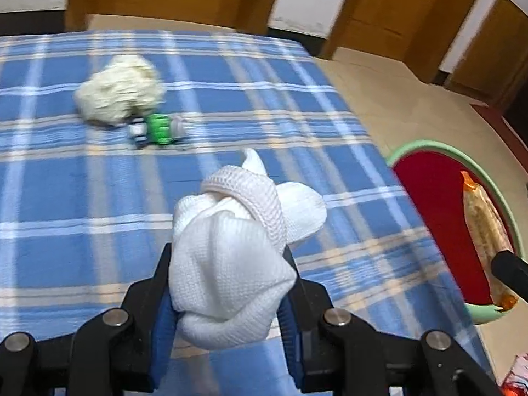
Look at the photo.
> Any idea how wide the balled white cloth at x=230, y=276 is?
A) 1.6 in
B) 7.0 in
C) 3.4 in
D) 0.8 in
A)
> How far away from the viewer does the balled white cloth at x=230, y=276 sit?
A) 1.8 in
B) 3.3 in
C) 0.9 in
B)
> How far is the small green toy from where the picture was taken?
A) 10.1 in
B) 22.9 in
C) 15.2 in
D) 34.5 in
A)
